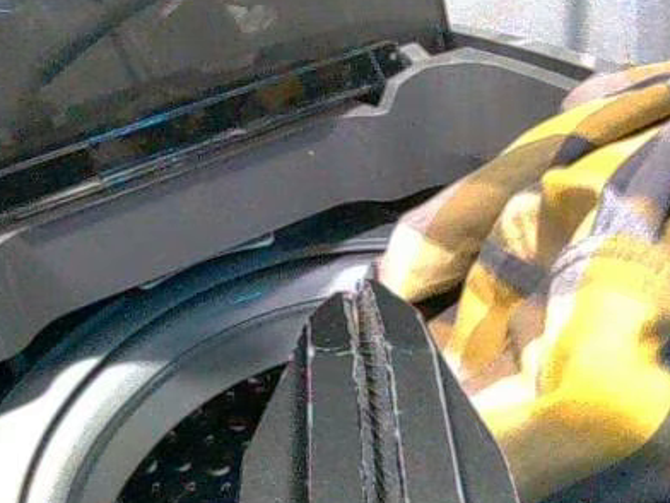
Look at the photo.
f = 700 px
the spot at [82, 69] camera range	0.40 m
3D dist the spot at [337, 409] to the spot at [305, 231]	0.45 m
point-to-point distance the spot at [325, 305]–the spot at [441, 372]	0.02 m
farthest of the spot at [17, 402] and the spot at [325, 305]	the spot at [17, 402]
lens-to-spot at [337, 409] distance	0.08 m
the spot at [441, 372] vs the spot at [305, 231] closest	the spot at [441, 372]
distance between the spot at [400, 372] and the spot at [82, 69]	0.37 m
